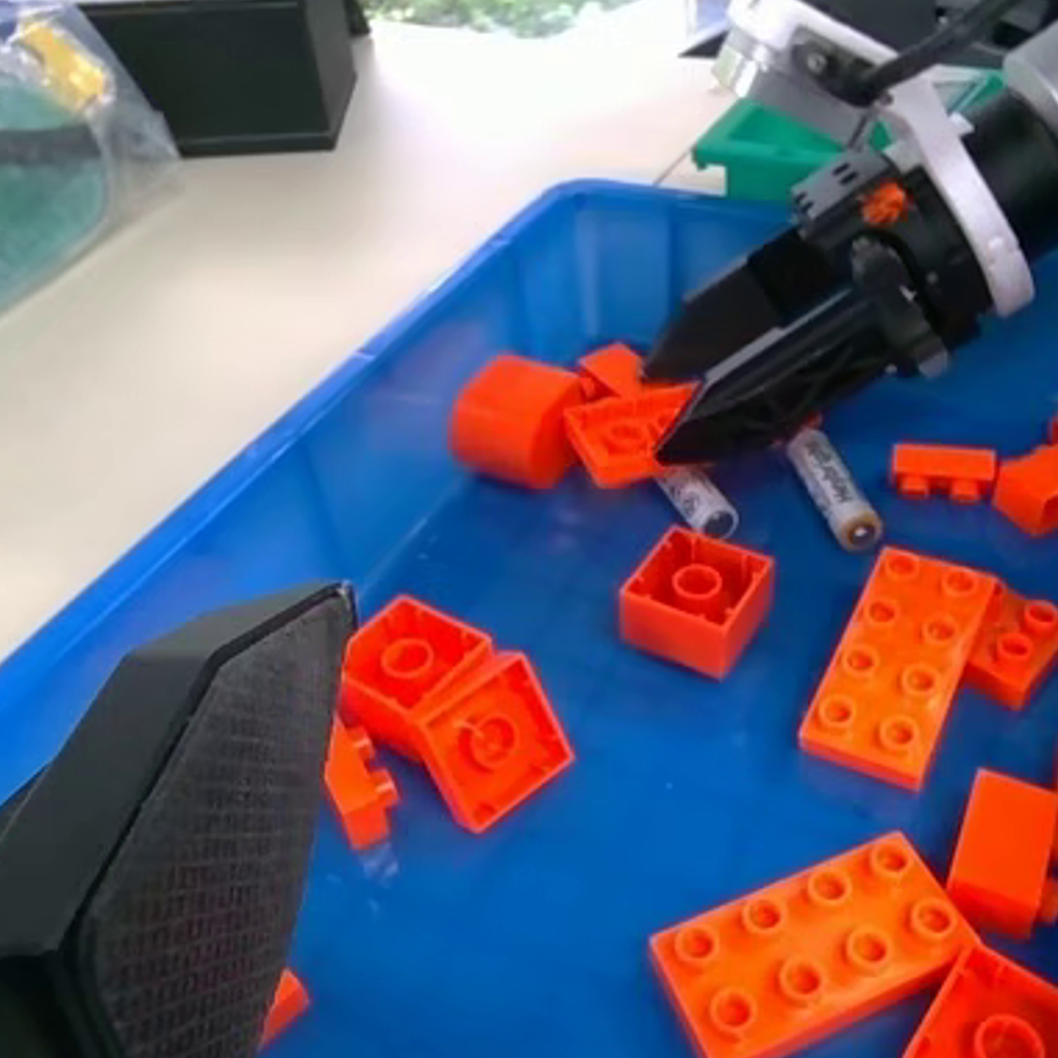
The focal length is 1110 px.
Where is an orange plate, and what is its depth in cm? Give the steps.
Location: (826, 948)
Edges: (681, 1014), (940, 887)
Size in pixels = sqrt((940 - 681)^2 + (1014 - 887)^2) = 288 px
Physical size ≈ 5.8 cm
Distance = focal length * physical size / size in pixels = 1110 * 5.8 / 288 = 22.4 cm
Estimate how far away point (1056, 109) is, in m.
0.268
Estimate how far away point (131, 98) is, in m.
0.495
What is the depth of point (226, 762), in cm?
7.4
